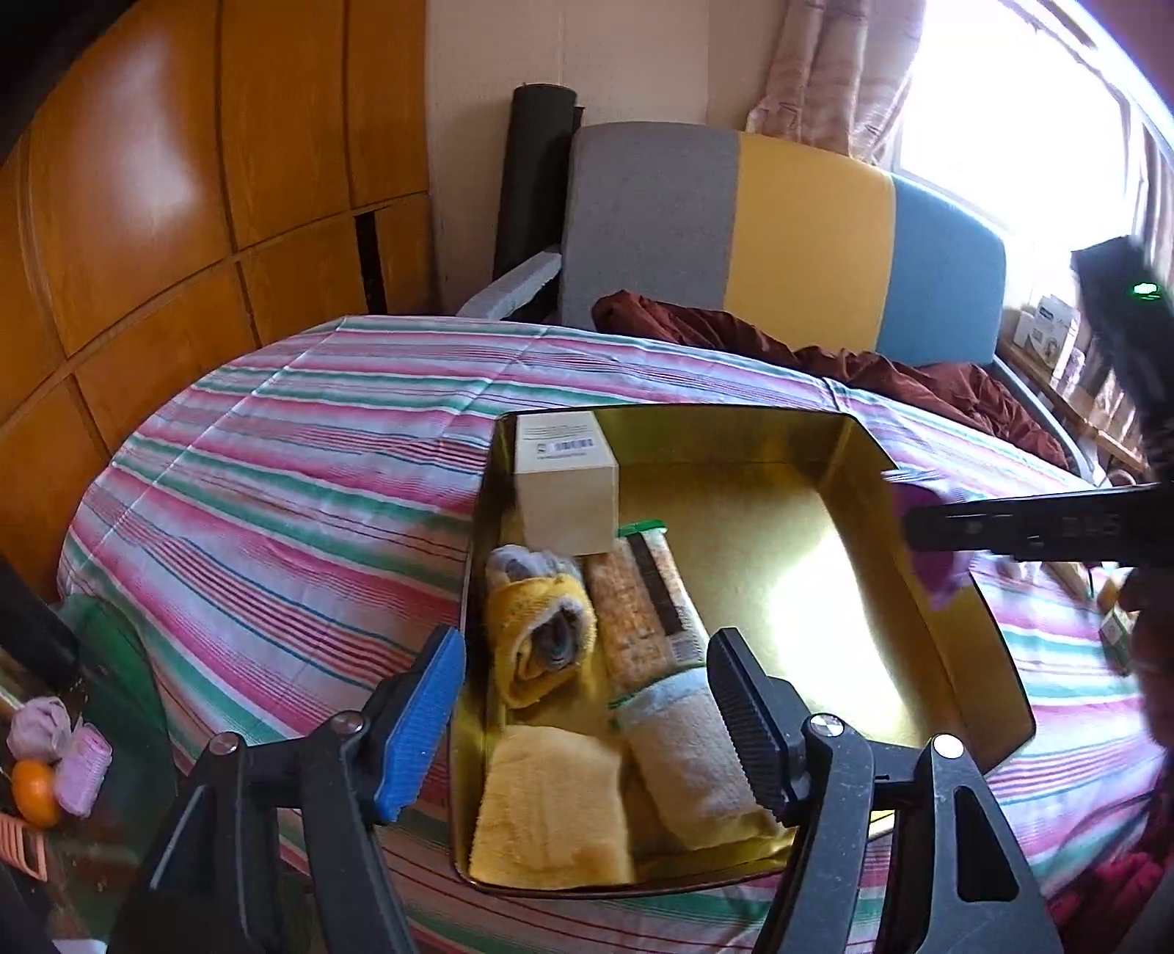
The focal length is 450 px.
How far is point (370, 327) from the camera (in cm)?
56.0
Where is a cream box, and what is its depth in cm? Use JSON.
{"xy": [566, 498], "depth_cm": 22.1}
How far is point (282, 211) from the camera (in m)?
0.591
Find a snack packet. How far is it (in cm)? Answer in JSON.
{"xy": [646, 610], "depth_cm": 21.2}
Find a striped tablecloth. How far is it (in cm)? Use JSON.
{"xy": [294, 454], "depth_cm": 34.9}
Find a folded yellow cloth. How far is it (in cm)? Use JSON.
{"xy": [551, 800], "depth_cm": 13.8}
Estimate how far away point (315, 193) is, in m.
0.653
